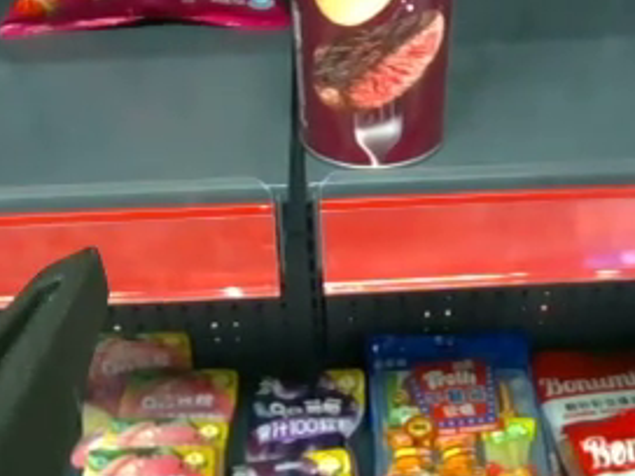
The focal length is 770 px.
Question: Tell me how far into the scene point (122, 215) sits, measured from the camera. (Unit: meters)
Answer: About 0.321 meters from the camera.

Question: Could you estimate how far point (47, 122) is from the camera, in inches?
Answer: Its depth is about 15.0 inches.

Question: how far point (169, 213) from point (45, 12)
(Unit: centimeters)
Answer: I'd say 21.1 centimeters.

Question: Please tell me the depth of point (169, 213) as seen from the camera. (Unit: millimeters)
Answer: The depth is 319 millimeters.

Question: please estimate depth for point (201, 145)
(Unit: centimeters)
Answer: I'd estimate 35.4 centimeters.

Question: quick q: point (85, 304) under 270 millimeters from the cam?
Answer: Yes.

